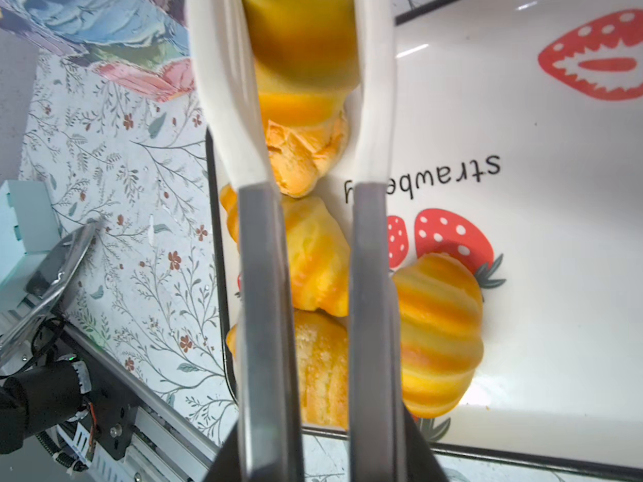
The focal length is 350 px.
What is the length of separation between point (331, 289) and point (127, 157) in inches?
11.83

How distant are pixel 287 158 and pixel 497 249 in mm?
146

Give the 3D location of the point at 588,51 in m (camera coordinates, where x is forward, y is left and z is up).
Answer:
(0.186, -0.151, 0.101)

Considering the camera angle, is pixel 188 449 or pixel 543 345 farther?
pixel 188 449

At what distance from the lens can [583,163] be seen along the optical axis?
0.626 feet

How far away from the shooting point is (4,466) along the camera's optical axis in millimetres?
535

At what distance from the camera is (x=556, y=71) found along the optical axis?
7.62 inches

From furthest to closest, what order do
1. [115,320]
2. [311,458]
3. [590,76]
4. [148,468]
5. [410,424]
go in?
[115,320] > [148,468] > [311,458] > [590,76] > [410,424]

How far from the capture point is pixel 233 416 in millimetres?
326

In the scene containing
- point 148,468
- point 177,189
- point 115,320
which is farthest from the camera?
point 115,320

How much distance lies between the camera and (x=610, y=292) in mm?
189

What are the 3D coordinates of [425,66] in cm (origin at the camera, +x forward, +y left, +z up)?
(22.8, -7.1, 11.3)

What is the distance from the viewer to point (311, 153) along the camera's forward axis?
0.233 meters

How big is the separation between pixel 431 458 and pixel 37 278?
53.5 centimetres

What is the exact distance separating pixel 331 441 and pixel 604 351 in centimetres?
19.2

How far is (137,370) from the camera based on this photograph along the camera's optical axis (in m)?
0.389

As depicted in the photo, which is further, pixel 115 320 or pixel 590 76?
pixel 115 320

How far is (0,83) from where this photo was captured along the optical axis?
512 mm

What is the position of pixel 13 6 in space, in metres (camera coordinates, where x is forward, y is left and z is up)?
(0.205, 0.189, 0.135)

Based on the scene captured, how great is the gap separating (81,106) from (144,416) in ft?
1.169

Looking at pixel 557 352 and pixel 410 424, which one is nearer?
pixel 410 424

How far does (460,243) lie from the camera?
0.225 meters

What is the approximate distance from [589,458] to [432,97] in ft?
0.715
